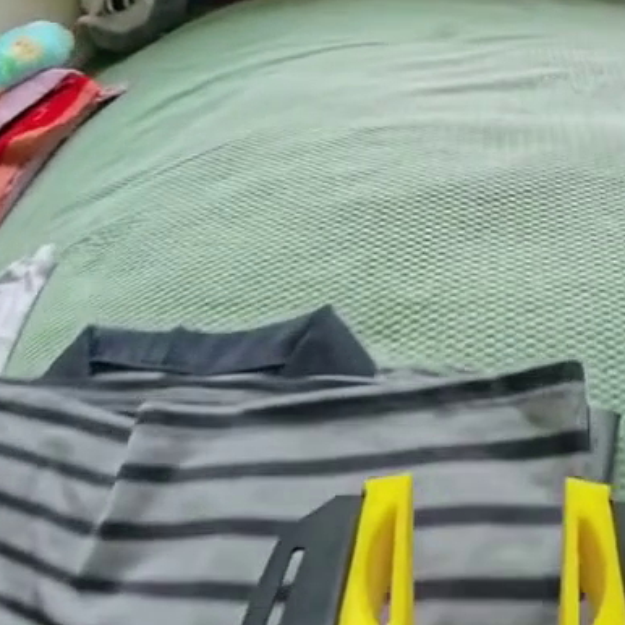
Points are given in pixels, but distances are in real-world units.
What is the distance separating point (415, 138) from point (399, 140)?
0.59 inches

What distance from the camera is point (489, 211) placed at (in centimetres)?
33.8

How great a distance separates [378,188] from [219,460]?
0.809 feet

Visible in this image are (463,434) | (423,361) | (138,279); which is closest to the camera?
(463,434)

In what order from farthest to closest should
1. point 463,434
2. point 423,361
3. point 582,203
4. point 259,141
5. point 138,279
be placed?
point 259,141 → point 138,279 → point 582,203 → point 423,361 → point 463,434

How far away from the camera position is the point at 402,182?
385mm

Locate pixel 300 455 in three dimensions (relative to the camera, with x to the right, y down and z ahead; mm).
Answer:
(-8, 73, 237)

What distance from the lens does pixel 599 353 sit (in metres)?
0.23

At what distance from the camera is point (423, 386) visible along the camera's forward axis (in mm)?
232

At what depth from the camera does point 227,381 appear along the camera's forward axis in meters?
0.29

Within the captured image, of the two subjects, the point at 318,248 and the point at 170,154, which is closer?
the point at 318,248

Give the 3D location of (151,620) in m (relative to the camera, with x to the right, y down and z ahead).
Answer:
(-0.098, 0.146, 0.205)

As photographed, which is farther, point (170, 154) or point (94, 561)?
point (170, 154)

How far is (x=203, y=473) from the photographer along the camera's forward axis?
9.91 inches

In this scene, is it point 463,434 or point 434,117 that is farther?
point 434,117

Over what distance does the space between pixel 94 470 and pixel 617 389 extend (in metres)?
0.32

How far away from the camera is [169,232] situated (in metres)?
0.44

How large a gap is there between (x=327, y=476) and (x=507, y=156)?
1.038 feet

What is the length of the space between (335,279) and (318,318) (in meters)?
0.05

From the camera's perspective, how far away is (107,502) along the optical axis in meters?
0.26

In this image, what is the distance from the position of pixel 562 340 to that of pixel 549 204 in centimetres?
13.7

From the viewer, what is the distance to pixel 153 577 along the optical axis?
0.726 ft

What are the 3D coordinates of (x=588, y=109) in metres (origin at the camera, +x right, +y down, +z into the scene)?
(0.265, -0.248, 0.437)
